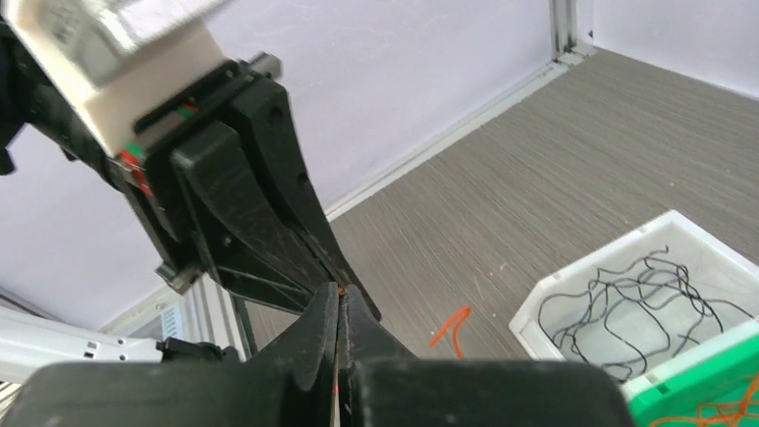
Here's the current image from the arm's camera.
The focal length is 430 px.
The forward offset of the white bin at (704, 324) from the gripper's fingertips along the gripper's pointing direction is 10.2cm.
The side of the gripper that the white bin is on is the right.
